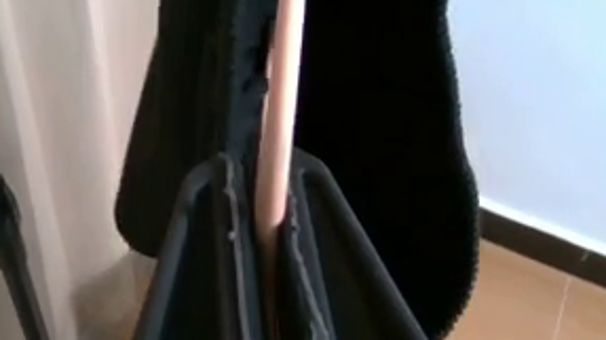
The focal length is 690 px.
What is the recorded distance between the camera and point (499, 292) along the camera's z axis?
1610 millimetres

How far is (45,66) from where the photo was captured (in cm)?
82.9

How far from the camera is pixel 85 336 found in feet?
4.182

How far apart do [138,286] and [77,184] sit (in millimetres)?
430

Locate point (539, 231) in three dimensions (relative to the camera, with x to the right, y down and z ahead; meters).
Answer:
(0.509, 0.137, 1.606)

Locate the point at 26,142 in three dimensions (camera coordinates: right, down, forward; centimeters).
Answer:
(-35.6, -3.6, 85.1)

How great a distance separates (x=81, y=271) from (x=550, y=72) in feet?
3.019

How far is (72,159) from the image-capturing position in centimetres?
97.3

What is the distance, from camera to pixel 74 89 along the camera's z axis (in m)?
0.906

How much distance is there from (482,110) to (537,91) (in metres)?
0.116

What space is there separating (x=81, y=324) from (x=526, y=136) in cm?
94.7

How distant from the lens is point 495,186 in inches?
61.85

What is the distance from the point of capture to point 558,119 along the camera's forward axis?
140.8 cm

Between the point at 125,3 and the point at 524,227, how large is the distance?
1073 mm

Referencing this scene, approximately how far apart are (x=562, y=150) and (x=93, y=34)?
967mm

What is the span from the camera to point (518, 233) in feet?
5.392

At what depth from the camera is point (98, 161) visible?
40.79 inches

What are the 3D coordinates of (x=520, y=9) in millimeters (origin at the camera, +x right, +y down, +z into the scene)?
(374, -281, 1299)
